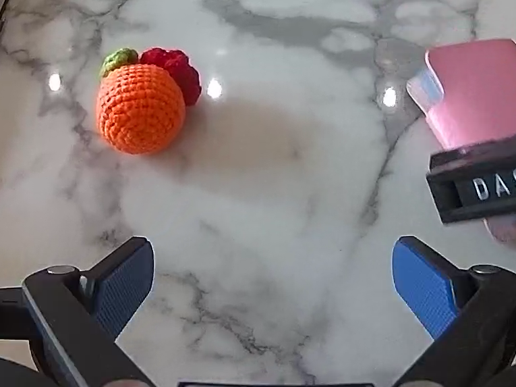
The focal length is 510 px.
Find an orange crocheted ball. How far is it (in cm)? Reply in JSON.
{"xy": [140, 102], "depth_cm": 20.6}
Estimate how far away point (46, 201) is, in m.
0.219
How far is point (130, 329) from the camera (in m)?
0.187
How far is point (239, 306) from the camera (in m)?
0.194
